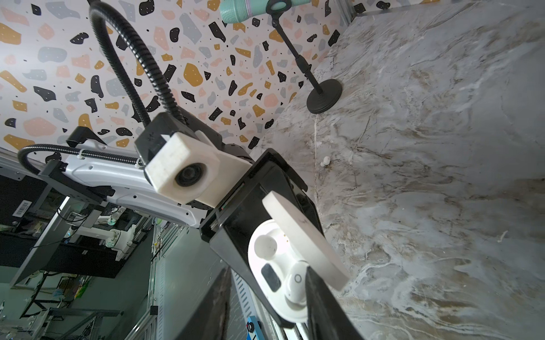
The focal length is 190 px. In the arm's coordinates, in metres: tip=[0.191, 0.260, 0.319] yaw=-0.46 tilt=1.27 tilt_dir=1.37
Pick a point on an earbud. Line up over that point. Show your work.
Earbud: at (294, 282)
Where the gripper would land: (293, 285)
Offset right in the picture: about 0.000 m
Offset up in the picture: about 0.001 m
Picture right, in the arm's axes = (cos(yaw), sin(yaw)) = (cos(-0.46), sin(-0.46)) = (0.896, -0.444)
Picture up, in the arm's axes = (-sin(yaw), cos(yaw)) = (0.444, 0.896)
Move = offset right * picture right + offset up * picture up = 0.000 * (0.896, -0.444) + 0.001 * (0.444, 0.896) = (0.000, 0.001) m
New position = tip + move = (0.191, 0.260) + (0.000, 0.001) = (0.191, 0.261) m
Distance to move = sqrt(0.000^2 + 0.001^2) = 0.001 m
Lined up already (within 0.02 m)? 0.001 < 0.02, so yes
